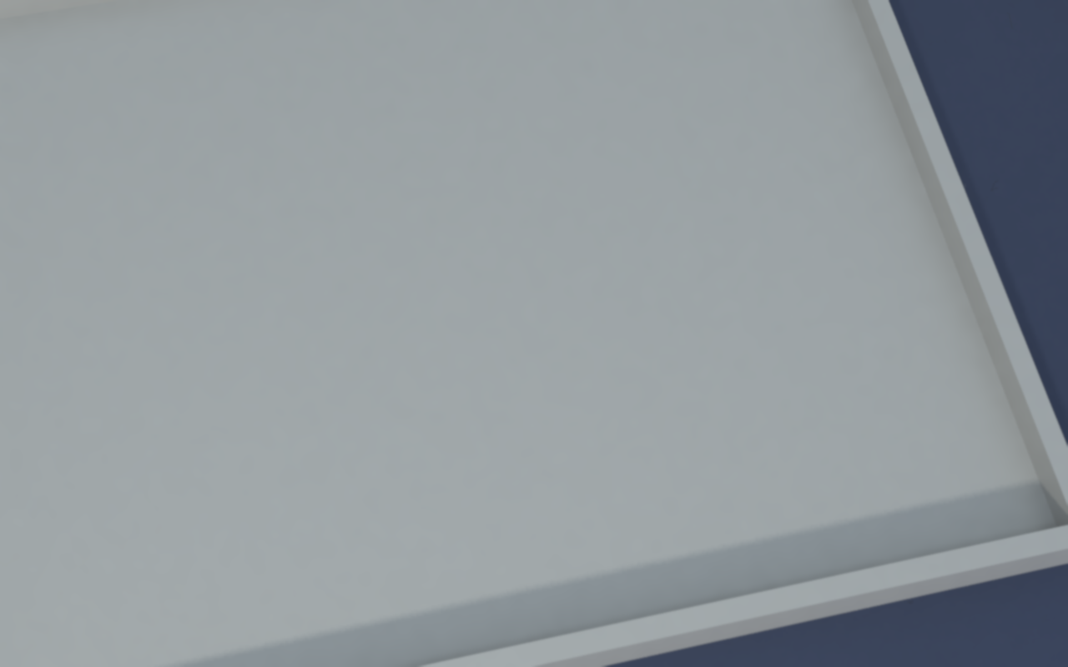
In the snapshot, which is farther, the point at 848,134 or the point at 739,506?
the point at 848,134

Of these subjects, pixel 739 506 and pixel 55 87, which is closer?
pixel 739 506

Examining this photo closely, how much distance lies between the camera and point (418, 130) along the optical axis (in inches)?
15.71

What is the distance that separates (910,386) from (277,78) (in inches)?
6.36

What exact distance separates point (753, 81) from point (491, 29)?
0.06 meters

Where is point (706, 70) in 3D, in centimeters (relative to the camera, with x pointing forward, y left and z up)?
(41.0, -4.1, 6.3)

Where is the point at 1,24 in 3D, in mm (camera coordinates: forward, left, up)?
(407, 126, 73)

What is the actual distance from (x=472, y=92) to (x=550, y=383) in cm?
7.7

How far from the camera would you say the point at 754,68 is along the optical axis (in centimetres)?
41.1

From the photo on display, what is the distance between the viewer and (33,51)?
404mm

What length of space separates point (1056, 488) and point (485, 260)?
132 millimetres

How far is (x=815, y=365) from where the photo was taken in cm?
37.7

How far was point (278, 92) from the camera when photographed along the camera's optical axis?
402 millimetres

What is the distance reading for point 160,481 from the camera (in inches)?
14.08

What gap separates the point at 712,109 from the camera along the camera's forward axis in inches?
15.96

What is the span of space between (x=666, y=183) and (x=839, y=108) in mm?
47

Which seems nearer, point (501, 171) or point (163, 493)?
point (163, 493)

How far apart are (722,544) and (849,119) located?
112 mm

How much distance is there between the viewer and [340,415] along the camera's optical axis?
36.6 centimetres

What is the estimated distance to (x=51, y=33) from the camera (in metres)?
0.41

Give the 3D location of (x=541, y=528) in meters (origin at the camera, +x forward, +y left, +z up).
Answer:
(0.357, -0.001, -0.040)
